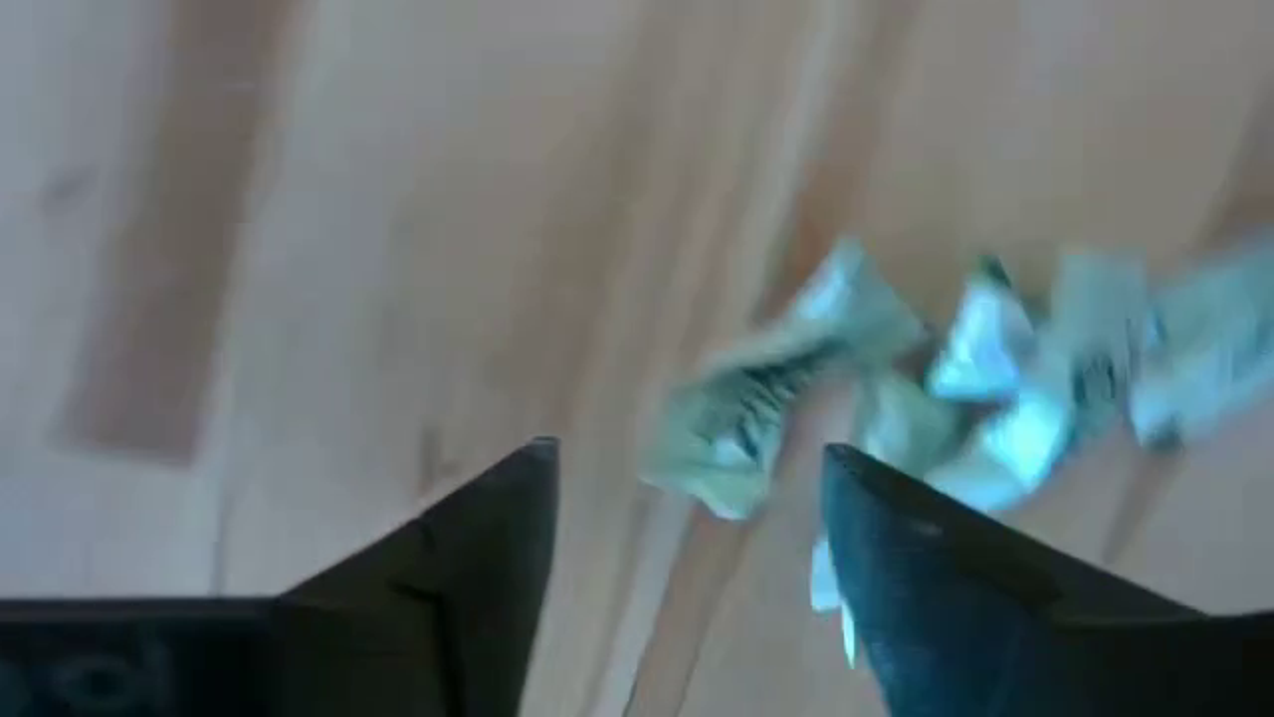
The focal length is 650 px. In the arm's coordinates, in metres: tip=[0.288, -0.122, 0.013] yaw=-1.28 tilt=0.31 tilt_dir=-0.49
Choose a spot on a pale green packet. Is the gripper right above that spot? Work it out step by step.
Pale green packet: pixel (847, 325)
Going straight down, the gripper lands at: (678, 456)
Offset right in the image ≈ 0.031 m
Offset up in the image ≈ 0.024 m
Image right, in the arm's axes = (cos(yaw), sin(yaw)) = (cos(-1.28), sin(-1.28)) = (0.287, -0.958)
Image up, in the arm's axes = (-sin(yaw), cos(yaw)) = (0.958, 0.287)
Move = offset right × image right + offset up × image up = 0.031 × (0.287, -0.958) + 0.024 × (0.958, 0.287) = (0.032, -0.023) m
Goal = tip + move = (0.288, -0.122) + (0.032, -0.023) = (0.320, -0.145) m
Length of the move = √(0.032² + (-0.023)²) = 0.039 m
Lined up (within 0.02 m)? 0.039 ≥ 0.02, so no
